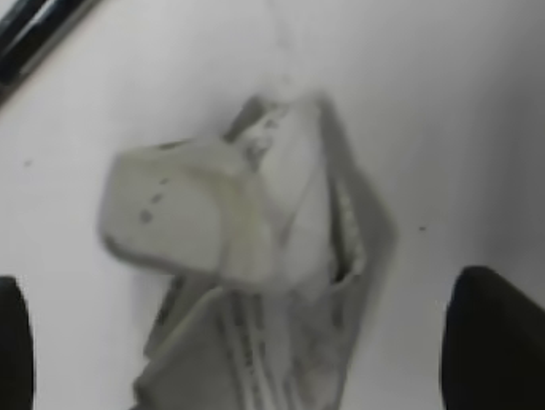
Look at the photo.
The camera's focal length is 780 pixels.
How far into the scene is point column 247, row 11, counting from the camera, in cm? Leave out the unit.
13.4
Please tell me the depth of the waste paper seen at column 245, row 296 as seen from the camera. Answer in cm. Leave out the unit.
12.6
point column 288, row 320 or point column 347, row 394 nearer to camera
point column 288, row 320
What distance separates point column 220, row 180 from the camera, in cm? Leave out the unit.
11.9
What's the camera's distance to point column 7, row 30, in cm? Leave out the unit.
13.3
